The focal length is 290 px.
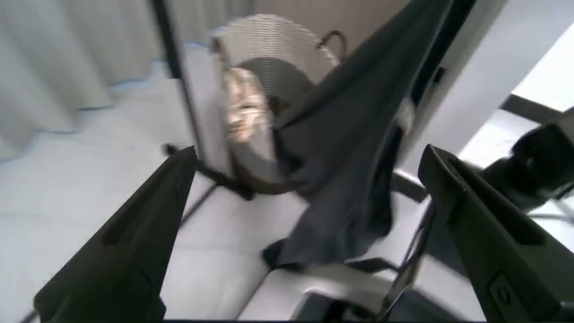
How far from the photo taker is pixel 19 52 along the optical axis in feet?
2.92

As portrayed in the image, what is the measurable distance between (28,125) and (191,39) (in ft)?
2.72

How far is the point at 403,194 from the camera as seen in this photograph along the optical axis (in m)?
1.11

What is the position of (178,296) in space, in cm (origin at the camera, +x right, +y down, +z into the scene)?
(-30.4, 38.2, 83.4)

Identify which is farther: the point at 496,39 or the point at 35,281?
the point at 35,281

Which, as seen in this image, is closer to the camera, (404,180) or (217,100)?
(404,180)

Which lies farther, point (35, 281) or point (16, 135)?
point (16, 135)

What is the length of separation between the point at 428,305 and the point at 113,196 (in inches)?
39.76

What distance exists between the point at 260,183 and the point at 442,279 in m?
0.64

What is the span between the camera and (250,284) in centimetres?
86.6

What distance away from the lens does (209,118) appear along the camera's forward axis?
49.91 inches

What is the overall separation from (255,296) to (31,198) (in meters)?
0.89

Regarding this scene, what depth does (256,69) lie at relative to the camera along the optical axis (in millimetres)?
1052

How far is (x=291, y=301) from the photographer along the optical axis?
0.61m

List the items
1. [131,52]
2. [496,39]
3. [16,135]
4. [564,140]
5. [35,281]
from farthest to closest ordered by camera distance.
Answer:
[131,52] → [16,135] → [35,281] → [496,39] → [564,140]

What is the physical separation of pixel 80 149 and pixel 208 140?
485mm

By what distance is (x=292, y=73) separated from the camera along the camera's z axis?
1.02m

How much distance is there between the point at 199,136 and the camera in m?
0.91

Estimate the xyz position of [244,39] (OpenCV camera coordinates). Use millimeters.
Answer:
(-131, -402, 944)

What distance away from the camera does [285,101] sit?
1125mm

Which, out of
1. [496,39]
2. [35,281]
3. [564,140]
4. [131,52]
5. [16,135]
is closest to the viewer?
[564,140]

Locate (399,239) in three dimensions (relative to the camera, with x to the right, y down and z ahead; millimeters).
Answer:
(395, 260, 1003)

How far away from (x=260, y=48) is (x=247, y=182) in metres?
0.47
